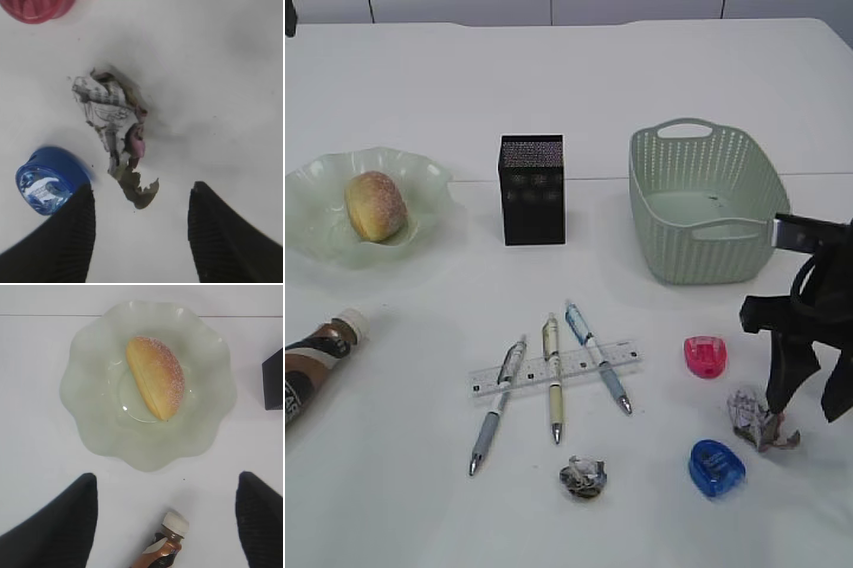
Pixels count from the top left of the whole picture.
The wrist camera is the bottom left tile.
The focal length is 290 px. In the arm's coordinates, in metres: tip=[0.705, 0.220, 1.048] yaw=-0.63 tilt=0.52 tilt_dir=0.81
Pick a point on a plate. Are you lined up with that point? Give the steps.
Plate: pixel (90, 426)
Where the gripper would land: (148, 471)
Offset right in the image ≈ -0.073 m
Offset up in the image ≈ 0.054 m
Image right, in the arm's axes = (cos(yaw), sin(yaw)) = (cos(-0.63), sin(-0.63)) = (0.808, -0.589)
Image up, in the arm's axes = (-sin(yaw), cos(yaw)) = (0.589, 0.808)
Move = offset right × image right + offset up × image up = -0.073 × (0.808, -0.589) + 0.054 × (0.589, 0.808) = (-0.027, 0.087) m
New position = tip + move = (0.705, 0.220) + (-0.027, 0.087) = (0.678, 0.307) m
Length of the move = √((-0.027)² + 0.087²) = 0.091 m
Lined up (within 0.02 m)? 0.091 ≥ 0.02, so no
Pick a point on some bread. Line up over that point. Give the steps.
Bread: pixel (155, 376)
Where the gripper would land: (148, 471)
Offset right in the image ≈ 0.007 m
Offset up in the image ≈ 0.115 m
Image right, in the arm's axes = (cos(yaw), sin(yaw)) = (cos(-0.63), sin(-0.63)) = (0.808, -0.589)
Image up, in the arm's axes = (-sin(yaw), cos(yaw)) = (0.589, 0.808)
Move = offset right × image right + offset up × image up = 0.007 × (0.808, -0.589) + 0.115 × (0.589, 0.808) = (0.073, 0.089) m
New position = tip + move = (0.705, 0.220) + (0.073, 0.089) = (0.778, 0.309) m
Length of the move = √(0.073² + 0.089²) = 0.115 m
Already lined up (within 0.02 m)? 0.115 ≥ 0.02, so no
